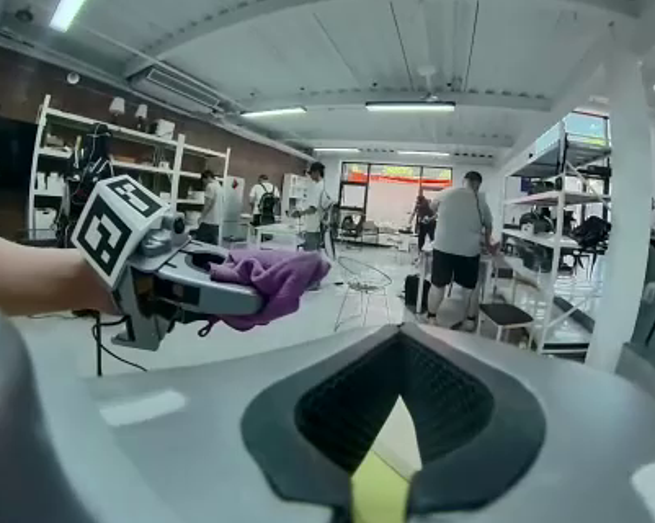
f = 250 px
Q: Give me the range from the camera to the cloth at 267,273. Use meters.
A: 0.25
Q: How far is point 265,301 from me, looking through this camera (meters)?
A: 0.26
Q: depth from camera for point 593,61
Use meters.
A: 0.82
Q: In terms of distance to the camera, which is greater: point 567,79 or point 232,224?
A: point 232,224
Q: depth from camera for point 528,53
Use meters.
A: 1.24
Q: How far would I have to move to get from the cloth at 267,273 to point 330,178 in a straight line (meters)?
A: 4.80
